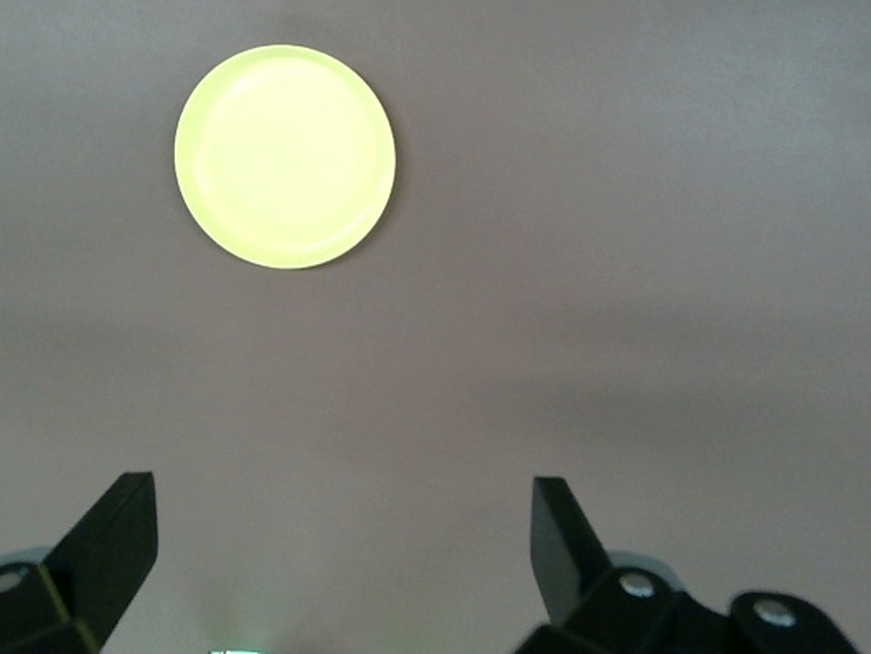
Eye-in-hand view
I need to move sideways to line up with the yellow plate at [284, 154], and the move is 8 cm left.
For the jaws to point directly at the yellow plate at [284, 154], the camera frame direction is up.
In the pointing direction, the distance still to close between the jaws and the yellow plate at [284, 154] is 40 cm.
